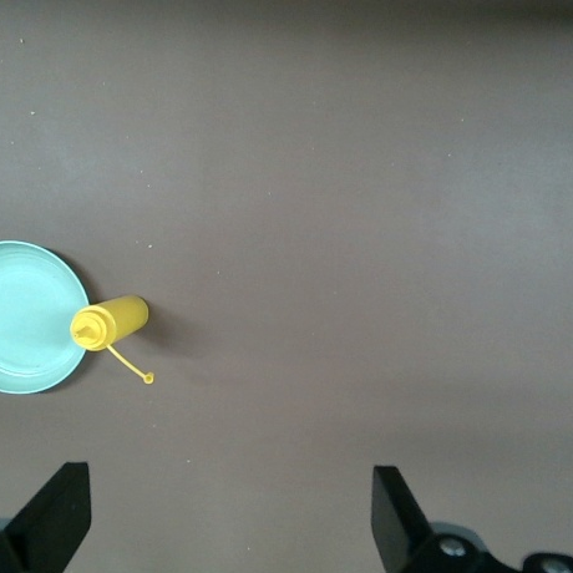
Quick one: fingertip distance to the yellow squeeze bottle in meters? No need to be exact.
0.36

